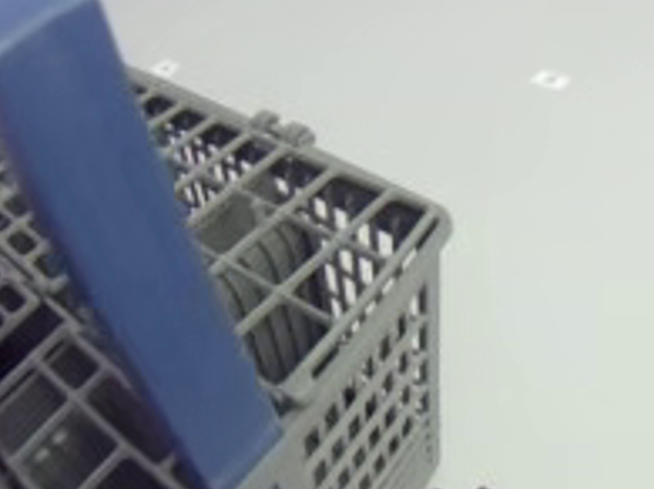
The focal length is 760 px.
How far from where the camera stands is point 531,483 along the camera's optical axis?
0.246 metres

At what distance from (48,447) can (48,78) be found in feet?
0.268

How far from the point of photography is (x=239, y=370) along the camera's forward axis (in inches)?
4.84

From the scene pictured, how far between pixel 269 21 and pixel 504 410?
32.4 centimetres

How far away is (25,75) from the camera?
82 millimetres

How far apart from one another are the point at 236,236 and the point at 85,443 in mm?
68

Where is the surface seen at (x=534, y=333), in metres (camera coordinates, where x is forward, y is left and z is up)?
(0.291, -0.081, -0.035)

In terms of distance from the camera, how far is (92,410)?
142 mm

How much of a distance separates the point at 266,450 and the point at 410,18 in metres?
0.394

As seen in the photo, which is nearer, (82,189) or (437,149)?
(82,189)

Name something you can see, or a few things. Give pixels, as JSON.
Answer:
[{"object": "basket", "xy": [283, 283]}]

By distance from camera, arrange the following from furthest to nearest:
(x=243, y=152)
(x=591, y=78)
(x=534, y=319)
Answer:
(x=591, y=78), (x=534, y=319), (x=243, y=152)

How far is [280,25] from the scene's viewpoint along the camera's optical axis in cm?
48.9

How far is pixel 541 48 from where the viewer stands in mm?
438

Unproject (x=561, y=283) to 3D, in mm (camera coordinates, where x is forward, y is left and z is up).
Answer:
(307, -97, -16)

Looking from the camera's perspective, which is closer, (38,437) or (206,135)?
(38,437)

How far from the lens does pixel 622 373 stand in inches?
10.71

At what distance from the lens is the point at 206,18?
512mm
